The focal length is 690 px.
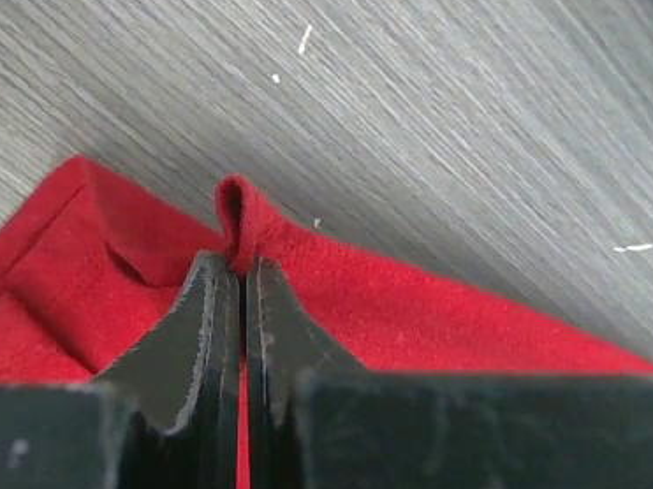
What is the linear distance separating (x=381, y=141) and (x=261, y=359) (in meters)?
0.184

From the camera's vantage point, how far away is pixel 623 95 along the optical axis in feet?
1.014

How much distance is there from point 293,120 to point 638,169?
16.8 cm

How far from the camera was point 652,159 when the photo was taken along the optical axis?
323mm

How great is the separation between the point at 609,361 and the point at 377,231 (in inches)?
5.03

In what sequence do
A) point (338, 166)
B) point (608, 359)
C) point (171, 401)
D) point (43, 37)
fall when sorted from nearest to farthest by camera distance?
1. point (171, 401)
2. point (43, 37)
3. point (338, 166)
4. point (608, 359)

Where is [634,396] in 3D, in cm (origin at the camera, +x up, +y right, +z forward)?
(-0.8, 1.5, 3.7)

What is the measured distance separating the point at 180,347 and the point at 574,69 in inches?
9.95

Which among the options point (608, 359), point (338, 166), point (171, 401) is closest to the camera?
point (171, 401)

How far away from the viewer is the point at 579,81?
0.298m

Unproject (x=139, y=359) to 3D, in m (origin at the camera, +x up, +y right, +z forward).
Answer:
(-0.015, -0.024, 0.088)

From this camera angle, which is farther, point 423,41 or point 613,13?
point 613,13

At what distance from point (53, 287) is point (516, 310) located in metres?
0.181

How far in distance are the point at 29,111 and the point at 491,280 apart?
19.5cm

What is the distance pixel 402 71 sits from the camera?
0.262 m

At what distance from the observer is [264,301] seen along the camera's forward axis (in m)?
0.114

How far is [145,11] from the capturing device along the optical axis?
21.8 cm

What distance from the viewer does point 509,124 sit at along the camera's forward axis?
28.7cm

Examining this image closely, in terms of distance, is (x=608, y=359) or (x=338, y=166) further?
(x=608, y=359)

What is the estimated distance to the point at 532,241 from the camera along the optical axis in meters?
0.305

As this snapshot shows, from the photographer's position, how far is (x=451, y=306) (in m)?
0.275

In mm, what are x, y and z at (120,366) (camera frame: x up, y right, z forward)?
(-15, -26, 86)
